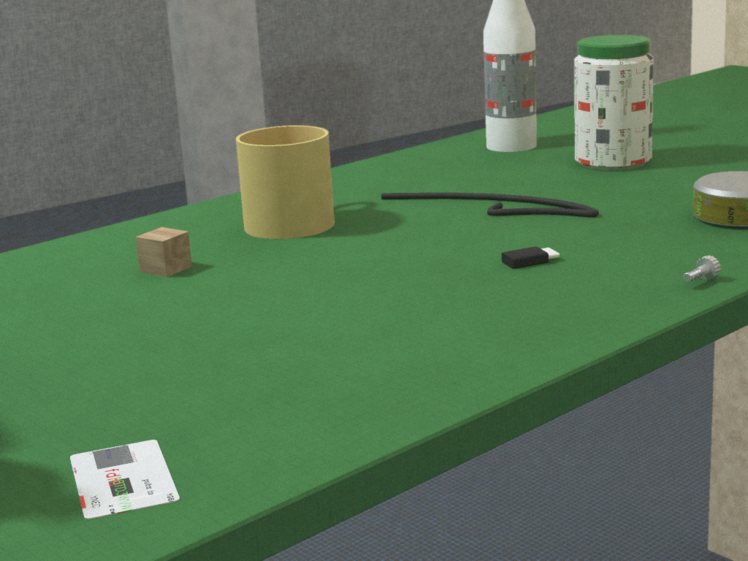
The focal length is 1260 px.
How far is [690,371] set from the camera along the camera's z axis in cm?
299.1

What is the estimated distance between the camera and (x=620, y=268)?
106.7 cm

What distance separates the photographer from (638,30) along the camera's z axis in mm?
6290

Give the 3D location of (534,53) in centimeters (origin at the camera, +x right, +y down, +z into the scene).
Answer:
(18.6, -26.4, 147.1)

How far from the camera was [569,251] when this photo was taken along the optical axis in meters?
1.118

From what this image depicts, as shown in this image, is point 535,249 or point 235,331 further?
point 535,249

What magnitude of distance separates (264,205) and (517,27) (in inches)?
16.78

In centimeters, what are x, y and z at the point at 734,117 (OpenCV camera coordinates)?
(45.5, -20.5, 159.8)

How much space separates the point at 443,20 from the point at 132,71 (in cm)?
149.5

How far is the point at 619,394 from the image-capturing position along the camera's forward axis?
2892 millimetres

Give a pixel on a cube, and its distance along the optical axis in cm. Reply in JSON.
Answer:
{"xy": [163, 251], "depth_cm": 110.6}

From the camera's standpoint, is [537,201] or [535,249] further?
[537,201]

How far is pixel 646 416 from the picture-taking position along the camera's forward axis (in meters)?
2.772

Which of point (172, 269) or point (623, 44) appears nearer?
point (172, 269)

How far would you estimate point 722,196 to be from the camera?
1.147 metres

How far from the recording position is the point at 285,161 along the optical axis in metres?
1.180

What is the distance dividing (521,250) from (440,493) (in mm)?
1466

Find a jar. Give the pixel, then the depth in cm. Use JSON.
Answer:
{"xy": [613, 102], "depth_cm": 135.0}

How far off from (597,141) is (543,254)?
1.072 feet
